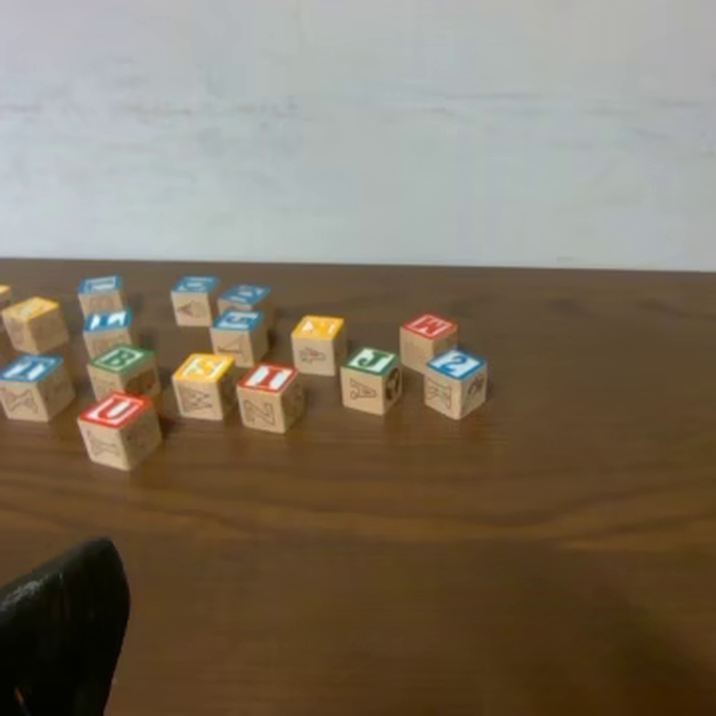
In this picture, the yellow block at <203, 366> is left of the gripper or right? left
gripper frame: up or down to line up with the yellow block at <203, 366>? down
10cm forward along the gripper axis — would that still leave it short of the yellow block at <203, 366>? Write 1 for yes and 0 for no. 1
